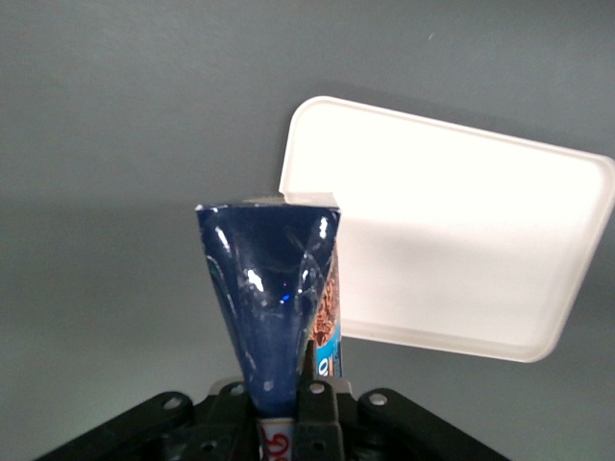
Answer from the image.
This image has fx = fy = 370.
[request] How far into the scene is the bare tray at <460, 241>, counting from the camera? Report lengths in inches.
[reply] 15.6 inches.
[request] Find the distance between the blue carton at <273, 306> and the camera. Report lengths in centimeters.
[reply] 11.2 centimeters.
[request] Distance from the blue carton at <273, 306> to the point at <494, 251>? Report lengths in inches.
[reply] 14.0 inches.
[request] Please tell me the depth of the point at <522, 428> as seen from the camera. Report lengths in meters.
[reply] 0.461 meters.
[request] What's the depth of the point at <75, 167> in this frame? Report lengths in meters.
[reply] 0.363 meters.
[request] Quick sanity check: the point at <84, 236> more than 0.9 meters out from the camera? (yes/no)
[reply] No.
